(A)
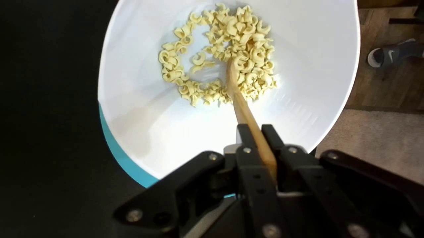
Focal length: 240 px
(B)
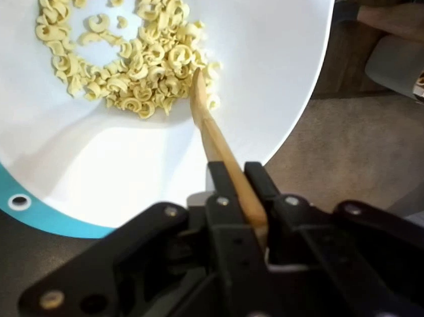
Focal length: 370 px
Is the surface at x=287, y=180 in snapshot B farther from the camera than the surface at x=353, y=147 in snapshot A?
yes
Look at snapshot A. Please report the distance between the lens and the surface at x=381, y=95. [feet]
4.9 ft
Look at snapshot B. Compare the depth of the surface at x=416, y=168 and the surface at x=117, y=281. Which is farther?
the surface at x=416, y=168
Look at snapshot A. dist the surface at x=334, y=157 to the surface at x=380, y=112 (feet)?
5.7 ft
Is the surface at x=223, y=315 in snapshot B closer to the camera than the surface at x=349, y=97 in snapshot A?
yes
